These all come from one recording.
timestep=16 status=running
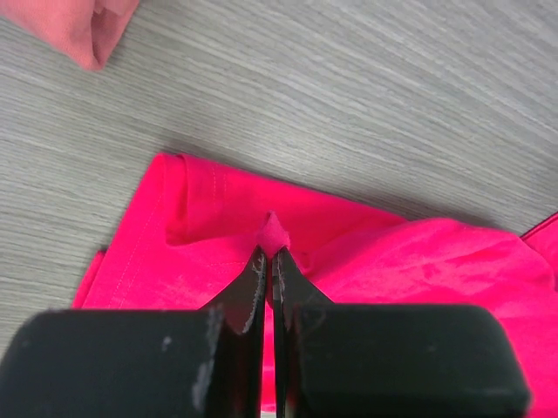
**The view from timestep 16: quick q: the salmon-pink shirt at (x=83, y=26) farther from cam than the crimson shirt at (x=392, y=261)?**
nope

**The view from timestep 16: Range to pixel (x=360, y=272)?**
approx. 0.226 meters

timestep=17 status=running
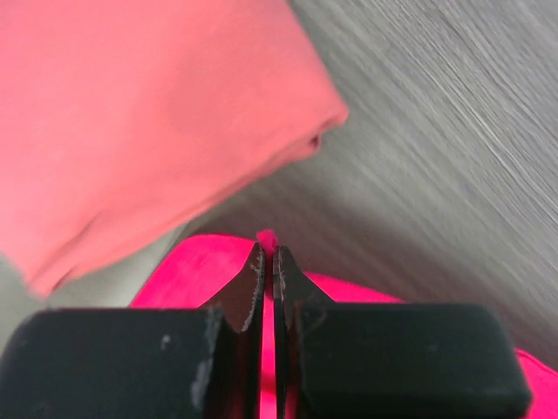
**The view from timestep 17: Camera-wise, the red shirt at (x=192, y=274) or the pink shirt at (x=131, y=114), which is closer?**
the pink shirt

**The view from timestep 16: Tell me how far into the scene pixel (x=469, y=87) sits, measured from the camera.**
approx. 0.227 meters

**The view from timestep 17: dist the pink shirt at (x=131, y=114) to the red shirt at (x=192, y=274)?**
approx. 0.104 meters

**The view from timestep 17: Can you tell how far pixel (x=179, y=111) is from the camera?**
approx. 0.170 meters

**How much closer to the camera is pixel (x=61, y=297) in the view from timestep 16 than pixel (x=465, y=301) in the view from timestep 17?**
0.064 meters

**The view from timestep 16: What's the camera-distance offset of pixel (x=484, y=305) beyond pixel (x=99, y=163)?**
approx. 0.104 meters

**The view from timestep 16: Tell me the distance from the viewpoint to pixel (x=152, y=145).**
approx. 0.187 meters

